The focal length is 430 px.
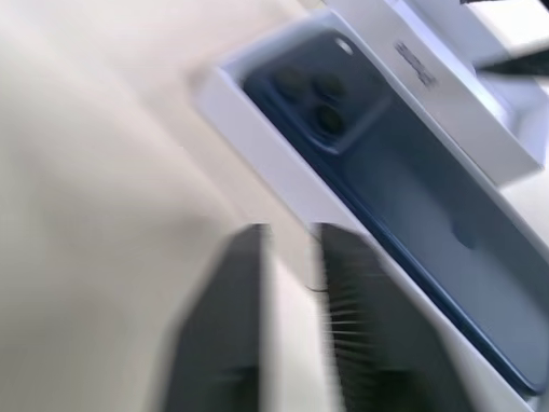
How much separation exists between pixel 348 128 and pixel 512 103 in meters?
0.192

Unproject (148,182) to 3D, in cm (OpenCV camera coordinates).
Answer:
(-3.7, -0.7, 12.4)

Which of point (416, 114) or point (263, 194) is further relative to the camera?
point (416, 114)

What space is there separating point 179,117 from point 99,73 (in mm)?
28

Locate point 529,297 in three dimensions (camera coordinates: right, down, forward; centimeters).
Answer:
(9.6, 3.5, 16.5)

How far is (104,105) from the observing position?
0.417 feet

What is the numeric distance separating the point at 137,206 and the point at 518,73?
198mm

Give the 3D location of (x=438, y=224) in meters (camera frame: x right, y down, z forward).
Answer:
(0.058, 0.007, 0.153)

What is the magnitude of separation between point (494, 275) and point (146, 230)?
12.5cm

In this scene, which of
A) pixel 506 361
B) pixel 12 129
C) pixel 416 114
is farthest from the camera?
pixel 416 114

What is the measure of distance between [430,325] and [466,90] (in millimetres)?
191

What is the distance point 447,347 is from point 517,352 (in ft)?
0.324

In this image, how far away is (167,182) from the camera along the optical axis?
0.128m

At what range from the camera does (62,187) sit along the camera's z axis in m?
0.108

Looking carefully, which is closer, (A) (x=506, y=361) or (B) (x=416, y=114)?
(A) (x=506, y=361)

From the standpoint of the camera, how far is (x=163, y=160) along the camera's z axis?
0.131 m

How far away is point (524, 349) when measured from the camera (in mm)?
148

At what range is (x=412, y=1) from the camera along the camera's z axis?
0.273 metres

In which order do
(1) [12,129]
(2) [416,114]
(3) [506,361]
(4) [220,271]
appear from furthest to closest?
(2) [416,114] → (3) [506,361] → (1) [12,129] → (4) [220,271]

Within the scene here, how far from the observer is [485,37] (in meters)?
0.273

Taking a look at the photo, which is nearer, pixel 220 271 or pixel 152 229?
pixel 220 271

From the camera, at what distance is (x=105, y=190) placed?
114 mm

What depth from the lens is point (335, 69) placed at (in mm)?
164
